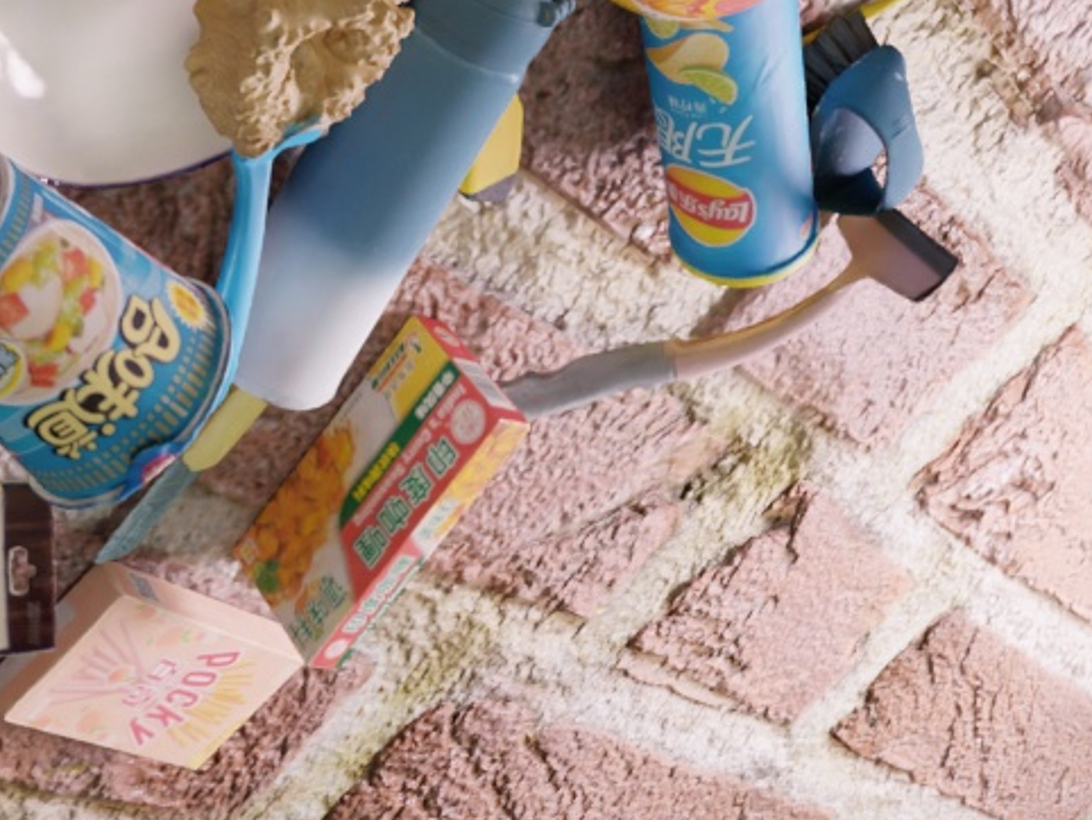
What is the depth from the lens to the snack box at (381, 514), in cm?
97.9
